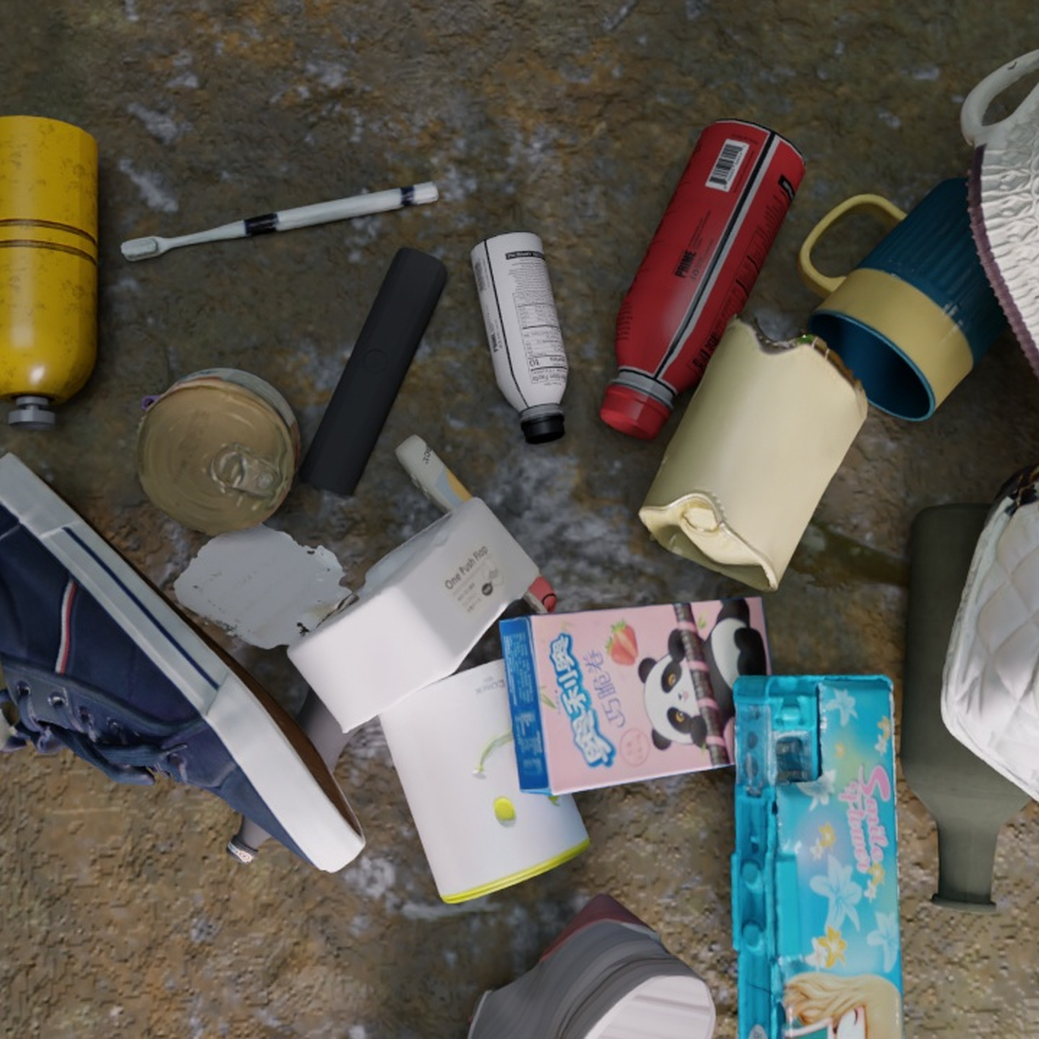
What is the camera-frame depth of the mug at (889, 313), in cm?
71.6
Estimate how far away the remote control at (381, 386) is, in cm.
75.3
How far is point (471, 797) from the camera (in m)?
0.650
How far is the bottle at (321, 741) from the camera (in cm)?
71.7
